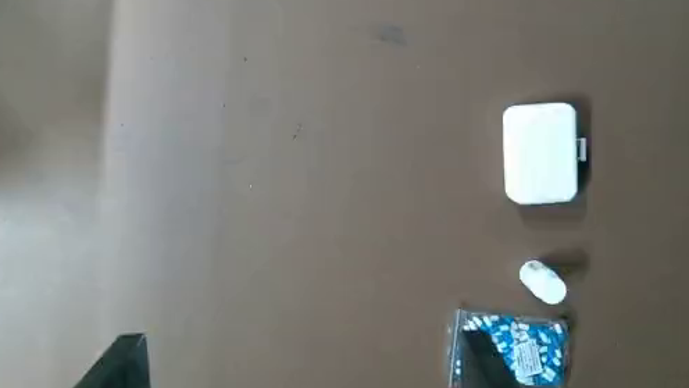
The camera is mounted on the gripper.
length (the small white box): 10.8 cm
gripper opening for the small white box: 7.6 cm
